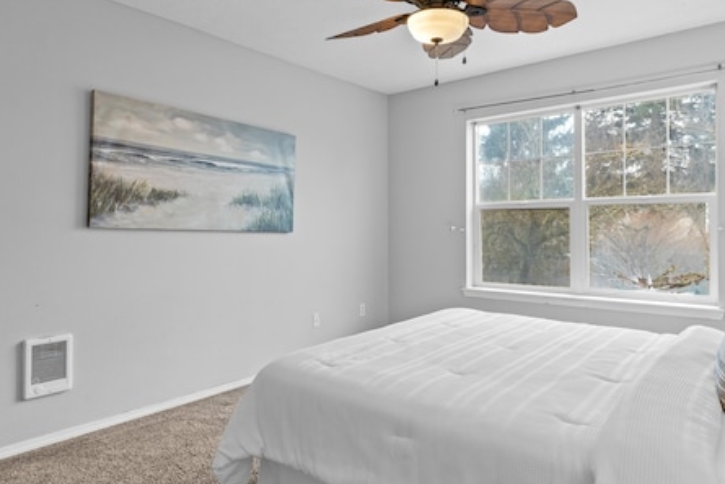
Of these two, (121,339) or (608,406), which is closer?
(608,406)

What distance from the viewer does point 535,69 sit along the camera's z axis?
13.0 ft

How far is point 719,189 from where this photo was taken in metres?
3.25

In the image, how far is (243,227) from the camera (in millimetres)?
3610

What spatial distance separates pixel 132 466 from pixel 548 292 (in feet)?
10.3

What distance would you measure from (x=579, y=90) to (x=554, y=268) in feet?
4.50

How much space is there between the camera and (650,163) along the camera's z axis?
357 cm

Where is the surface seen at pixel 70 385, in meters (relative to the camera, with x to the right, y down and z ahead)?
(-1.64, 0.81, 2.78)

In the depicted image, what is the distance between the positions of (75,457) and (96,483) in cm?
36

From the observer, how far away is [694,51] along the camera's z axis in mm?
3305

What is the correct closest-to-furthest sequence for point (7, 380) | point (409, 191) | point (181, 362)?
point (7, 380) → point (181, 362) → point (409, 191)

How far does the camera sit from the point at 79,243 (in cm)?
283

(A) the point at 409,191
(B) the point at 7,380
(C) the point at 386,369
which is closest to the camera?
(C) the point at 386,369

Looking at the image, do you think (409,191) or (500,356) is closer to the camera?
(500,356)

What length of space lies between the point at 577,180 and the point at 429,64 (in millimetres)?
1480

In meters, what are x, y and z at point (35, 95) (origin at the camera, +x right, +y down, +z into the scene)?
(-1.74, -0.78, 2.65)

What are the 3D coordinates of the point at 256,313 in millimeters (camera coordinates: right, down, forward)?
(-807, 548, 3780)

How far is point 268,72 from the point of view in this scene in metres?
3.81

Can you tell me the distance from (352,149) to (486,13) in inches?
94.0

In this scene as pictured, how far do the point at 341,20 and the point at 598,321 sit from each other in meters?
2.79

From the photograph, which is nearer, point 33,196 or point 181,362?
point 33,196

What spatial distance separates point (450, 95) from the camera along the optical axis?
4469 mm

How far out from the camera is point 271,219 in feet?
12.5
